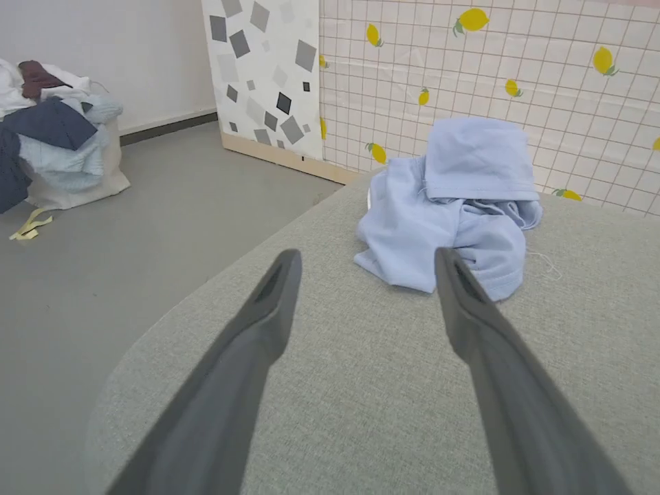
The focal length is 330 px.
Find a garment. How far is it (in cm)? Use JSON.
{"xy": [456, 196], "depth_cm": 32.8}
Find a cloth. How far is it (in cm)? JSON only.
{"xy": [40, 80], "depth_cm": 98.4}
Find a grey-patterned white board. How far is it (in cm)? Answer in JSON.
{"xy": [263, 31], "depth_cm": 114.3}
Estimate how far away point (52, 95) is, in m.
0.967
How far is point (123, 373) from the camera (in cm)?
24.4
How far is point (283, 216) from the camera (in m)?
1.109
